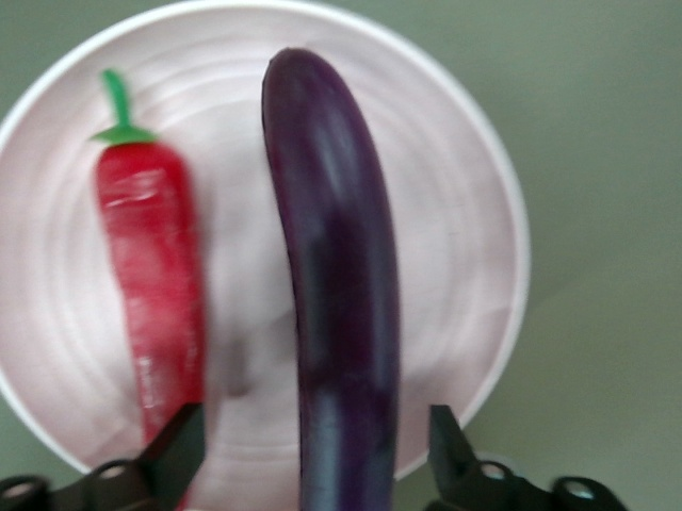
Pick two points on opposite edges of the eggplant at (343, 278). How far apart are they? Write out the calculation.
True size ~ 3.5 cm
Opposite edges: (292, 284), (398, 273)
Size in pixels = sqrt((398 - 292)**2 + (284 - 273)**2) = 107 px
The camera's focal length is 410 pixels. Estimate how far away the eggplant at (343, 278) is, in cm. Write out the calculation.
Depth = focal length * true size / size in pixels = 410 * 3.5 / 107 = 13.4 cm
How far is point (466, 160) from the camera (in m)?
0.165
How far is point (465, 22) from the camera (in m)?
0.162
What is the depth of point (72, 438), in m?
0.161
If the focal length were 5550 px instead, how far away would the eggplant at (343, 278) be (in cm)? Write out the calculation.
Depth = focal length * true size / size in pixels = 5550 * 3.5 / 107 = 181.5 cm
